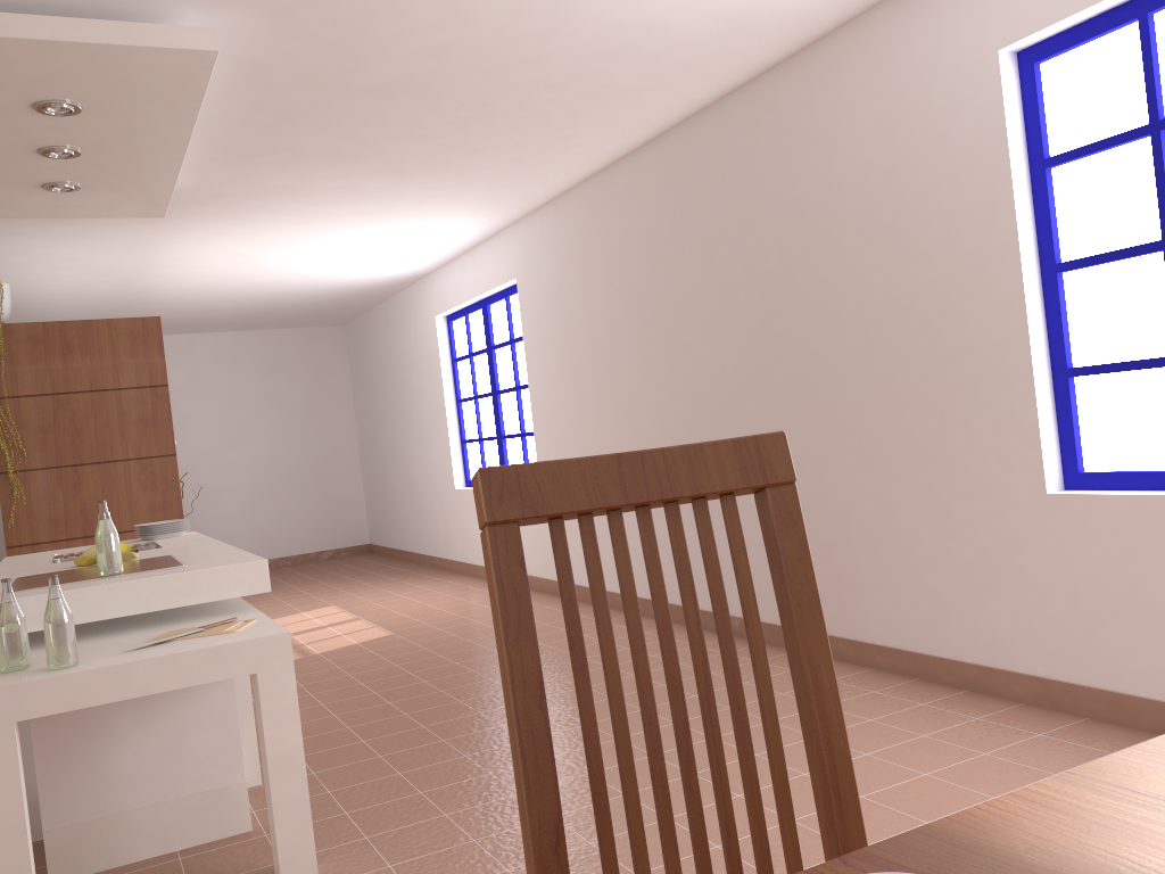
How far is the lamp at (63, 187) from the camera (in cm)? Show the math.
Edge pixels: (41, 186), (80, 186)
Physical span ≈ 16.5 cm
Span in the image = 80 - 41 = 39 px
Focal length ≈ 1010 px
Distance from the camera = focal length * physical span / span in the image = 1010 * 16.5 / 39 = 427.3 cm
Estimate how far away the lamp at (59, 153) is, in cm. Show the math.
Edge pixels: (38, 152), (81, 152)
Physical span ≈ 16.3 cm
Span in the image = 81 - 38 = 43 px
Distance from the camera = focal length * physical span / span in the image = 1010 * 16.3 / 43 = 382.9 cm
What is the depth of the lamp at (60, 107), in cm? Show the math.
Edge pixels: (34, 108), (81, 107)
Physical span ≈ 15.9 cm
Span in the image = sqrt((81 - 34)^2 + (108 - 107)^2) = 47 px
Distance from the camera = focal length * physical span / span in the image = 1010 * 15.9 / 47 = 341.7 cm
